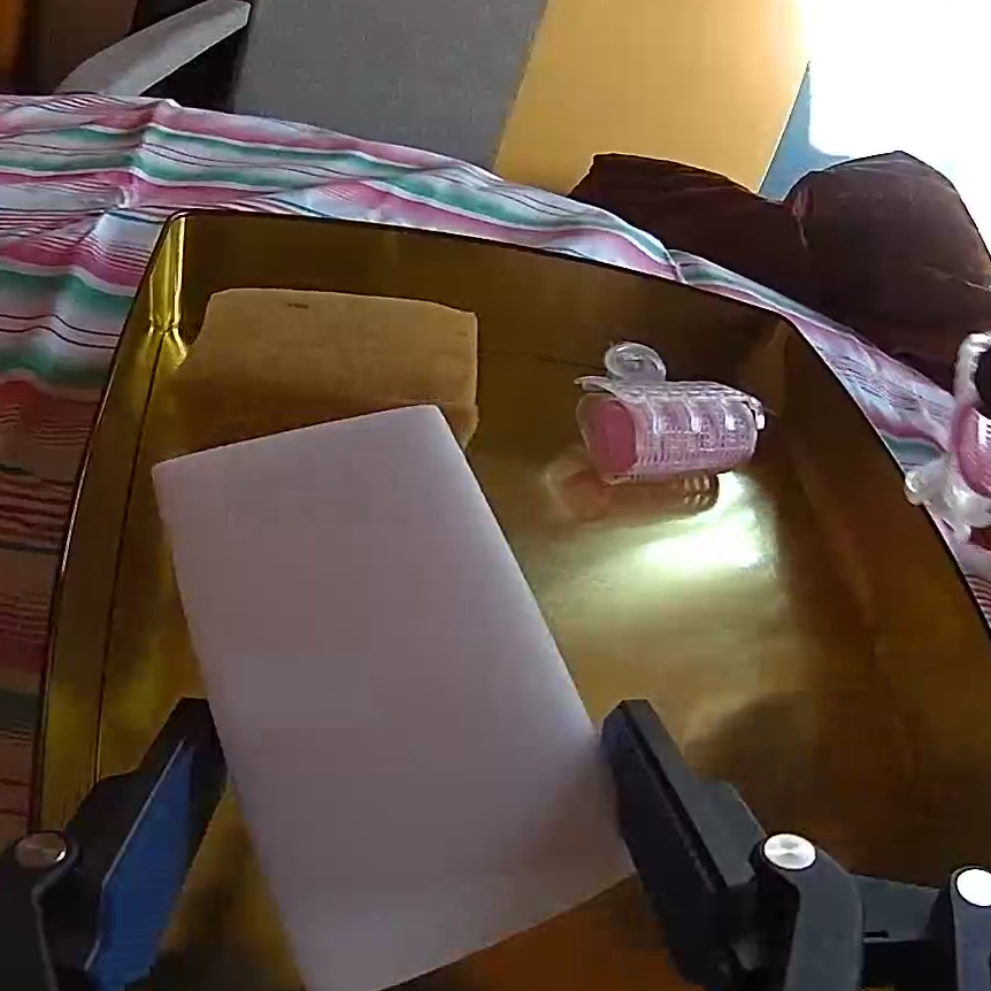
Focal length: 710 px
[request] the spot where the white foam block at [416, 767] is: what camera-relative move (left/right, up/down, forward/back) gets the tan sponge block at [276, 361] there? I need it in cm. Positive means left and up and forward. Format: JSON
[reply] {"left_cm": -3.6, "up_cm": -7.9, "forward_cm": -7.7}
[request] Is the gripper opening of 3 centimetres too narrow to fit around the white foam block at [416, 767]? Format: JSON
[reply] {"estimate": true}
